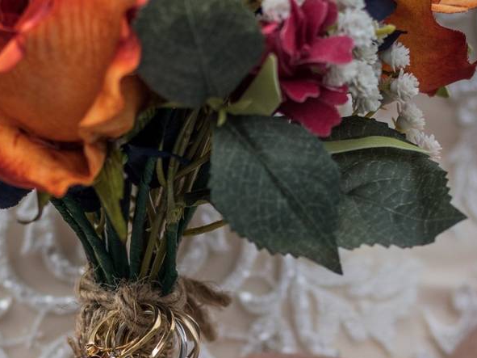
> Determine the length of the green leaf seen at (x=277, y=187).
~4.5 cm.
> Next: the green stem seen at (x=140, y=221) or the green leaf seen at (x=277, y=187), which is closer to the camera?
The green leaf.
> I need the actual distance from the green stem seen at (x=140, y=221) to the green leaf seen at (x=277, y=187), not the on-screen one.
~5.9 cm.
